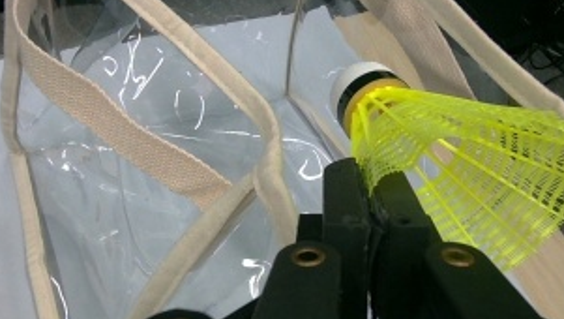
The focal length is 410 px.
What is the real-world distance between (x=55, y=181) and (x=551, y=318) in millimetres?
400

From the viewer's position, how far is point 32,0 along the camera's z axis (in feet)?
0.637

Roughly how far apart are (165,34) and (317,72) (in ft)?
0.830

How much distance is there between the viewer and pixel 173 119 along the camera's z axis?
0.359 m

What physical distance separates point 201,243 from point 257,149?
0.210 metres

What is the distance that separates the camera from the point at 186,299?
0.282 meters

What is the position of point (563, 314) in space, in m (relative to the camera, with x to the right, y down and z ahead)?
(0.233, 0.129, 0.311)

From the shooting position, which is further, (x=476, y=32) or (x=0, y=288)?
(x=0, y=288)

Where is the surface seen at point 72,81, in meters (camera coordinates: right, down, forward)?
(-0.084, -0.031, 0.175)

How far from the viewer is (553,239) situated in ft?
1.166

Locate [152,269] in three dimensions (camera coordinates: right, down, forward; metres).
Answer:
(-0.088, 0.076, 0.290)

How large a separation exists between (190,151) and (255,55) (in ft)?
0.423

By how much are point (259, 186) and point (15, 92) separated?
0.218 metres

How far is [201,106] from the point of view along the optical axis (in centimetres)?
36.7

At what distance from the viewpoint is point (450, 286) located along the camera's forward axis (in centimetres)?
6.1

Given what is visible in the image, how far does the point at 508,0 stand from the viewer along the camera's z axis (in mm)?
1326

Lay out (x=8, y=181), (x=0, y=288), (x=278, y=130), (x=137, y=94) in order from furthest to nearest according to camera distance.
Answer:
(x=137, y=94) → (x=8, y=181) → (x=0, y=288) → (x=278, y=130)

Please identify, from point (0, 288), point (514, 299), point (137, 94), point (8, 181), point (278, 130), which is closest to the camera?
point (514, 299)

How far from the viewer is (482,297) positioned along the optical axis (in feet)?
0.189

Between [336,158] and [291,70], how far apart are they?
0.086 m

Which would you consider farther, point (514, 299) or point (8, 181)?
point (8, 181)

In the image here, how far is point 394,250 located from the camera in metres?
0.075

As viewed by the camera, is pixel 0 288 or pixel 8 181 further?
pixel 8 181
